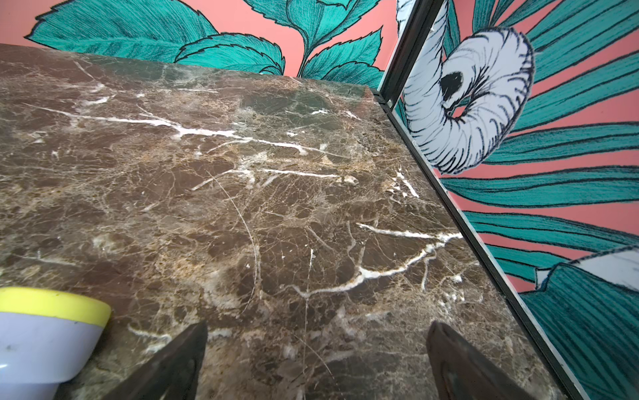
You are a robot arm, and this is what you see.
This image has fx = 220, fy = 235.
Is it the case that point (x=419, y=219) lies farther from the camera than point (x=281, y=92)?
nope
Does point (x=494, y=322) or point (x=427, y=127) sit farther from the camera?
point (x=427, y=127)
In this picture, how far from the camera is point (x=569, y=32)? (in centimetres) Round it.
22
How far does point (x=296, y=17) lie from the point of view of this shot? (in centimetres) Round it.
35
Looking at this photo, what's the depth of point (x=361, y=181)? (in centimetres) Round it.
26
